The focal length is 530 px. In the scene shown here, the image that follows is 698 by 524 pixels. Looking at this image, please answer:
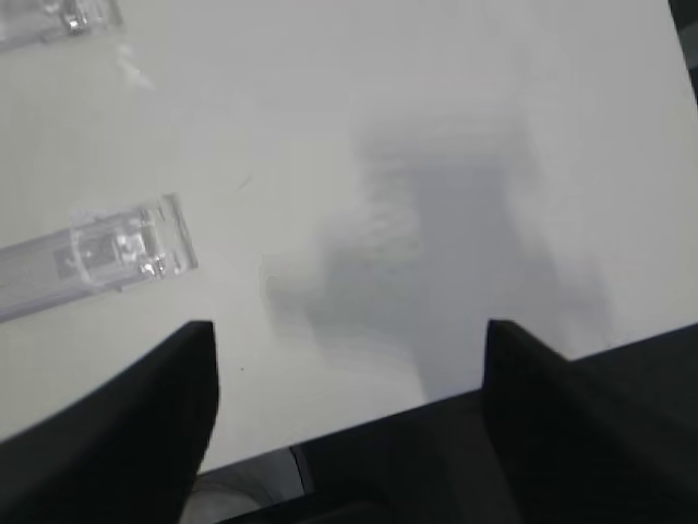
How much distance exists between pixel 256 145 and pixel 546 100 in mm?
146

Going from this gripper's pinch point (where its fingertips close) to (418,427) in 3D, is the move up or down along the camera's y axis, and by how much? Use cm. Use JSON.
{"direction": "down", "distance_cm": 7.0}

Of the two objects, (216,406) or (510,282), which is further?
(510,282)

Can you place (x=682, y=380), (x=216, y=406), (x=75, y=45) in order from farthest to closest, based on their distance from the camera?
(x=682, y=380), (x=75, y=45), (x=216, y=406)

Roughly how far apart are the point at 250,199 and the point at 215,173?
2.1 cm

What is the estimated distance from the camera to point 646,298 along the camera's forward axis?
271 mm

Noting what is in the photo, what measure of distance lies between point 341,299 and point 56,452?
0.198m

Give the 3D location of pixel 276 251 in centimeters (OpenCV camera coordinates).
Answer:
(-3.7, 0.3, 26.2)

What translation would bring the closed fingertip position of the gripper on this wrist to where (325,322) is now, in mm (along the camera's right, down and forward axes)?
(-13, 13, 141)

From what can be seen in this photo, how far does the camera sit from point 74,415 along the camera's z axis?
0.079 m

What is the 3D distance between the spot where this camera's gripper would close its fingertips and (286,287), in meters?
0.144

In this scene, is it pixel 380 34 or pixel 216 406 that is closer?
pixel 216 406

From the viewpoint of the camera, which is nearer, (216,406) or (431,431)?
(216,406)

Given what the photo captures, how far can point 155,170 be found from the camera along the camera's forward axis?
0.850 feet

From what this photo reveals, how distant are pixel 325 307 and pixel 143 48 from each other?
6.01 inches

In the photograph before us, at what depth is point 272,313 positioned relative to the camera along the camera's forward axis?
0.262 metres

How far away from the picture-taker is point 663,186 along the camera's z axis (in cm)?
27.2

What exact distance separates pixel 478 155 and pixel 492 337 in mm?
170

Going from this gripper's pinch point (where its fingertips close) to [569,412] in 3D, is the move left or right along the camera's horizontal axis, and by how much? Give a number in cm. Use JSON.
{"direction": "right", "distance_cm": 3.3}

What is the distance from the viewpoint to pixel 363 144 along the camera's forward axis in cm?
26.4

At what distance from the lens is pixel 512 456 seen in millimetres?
105

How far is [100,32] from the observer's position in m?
0.256

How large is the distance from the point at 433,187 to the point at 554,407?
0.188 m

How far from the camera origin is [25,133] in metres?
0.256

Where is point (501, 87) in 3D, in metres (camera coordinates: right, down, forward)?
(0.074, -0.079, 0.267)

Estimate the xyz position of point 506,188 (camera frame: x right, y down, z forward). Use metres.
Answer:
(0.078, -0.029, 0.268)

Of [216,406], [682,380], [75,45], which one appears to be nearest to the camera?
[216,406]
